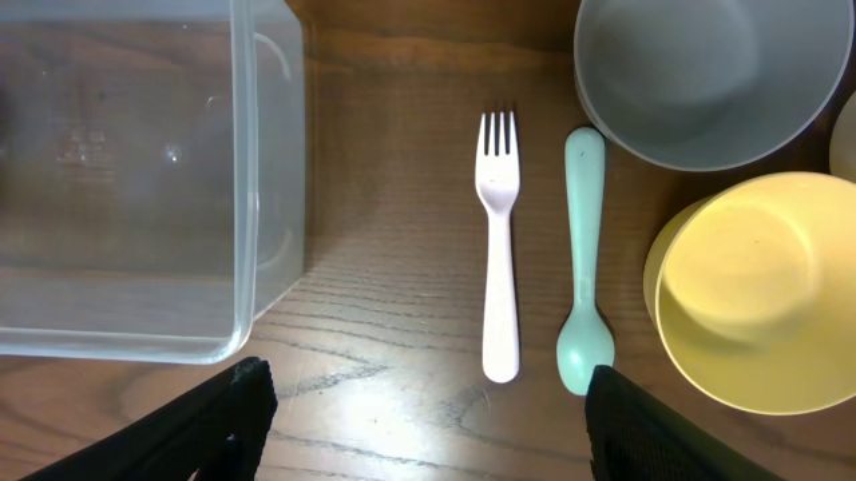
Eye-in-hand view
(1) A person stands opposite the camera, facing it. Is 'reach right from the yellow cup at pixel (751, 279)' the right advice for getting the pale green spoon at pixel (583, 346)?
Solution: yes
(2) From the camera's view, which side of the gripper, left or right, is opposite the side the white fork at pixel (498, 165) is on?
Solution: left
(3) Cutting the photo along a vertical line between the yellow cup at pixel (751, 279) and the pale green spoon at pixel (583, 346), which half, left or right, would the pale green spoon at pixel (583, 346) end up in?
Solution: left
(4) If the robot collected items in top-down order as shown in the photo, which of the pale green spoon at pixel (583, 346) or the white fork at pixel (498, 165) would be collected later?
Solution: the pale green spoon
